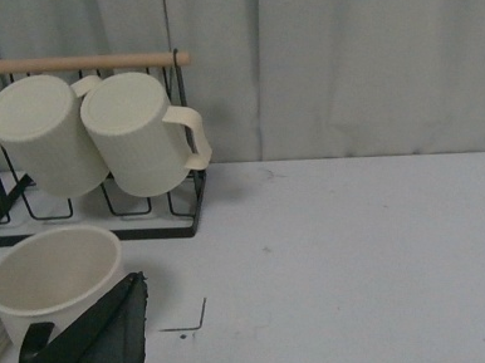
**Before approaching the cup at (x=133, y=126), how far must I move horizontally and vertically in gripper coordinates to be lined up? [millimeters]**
left: 140 millimeters / down: 113 millimeters

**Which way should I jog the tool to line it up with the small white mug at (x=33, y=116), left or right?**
left

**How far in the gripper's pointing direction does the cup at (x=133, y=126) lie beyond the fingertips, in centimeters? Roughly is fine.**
~30 centimeters

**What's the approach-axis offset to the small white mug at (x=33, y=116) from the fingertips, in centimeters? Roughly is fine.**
~31 centimeters

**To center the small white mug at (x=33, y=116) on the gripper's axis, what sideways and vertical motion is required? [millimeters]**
left: 228 millimeters / down: 108 millimeters

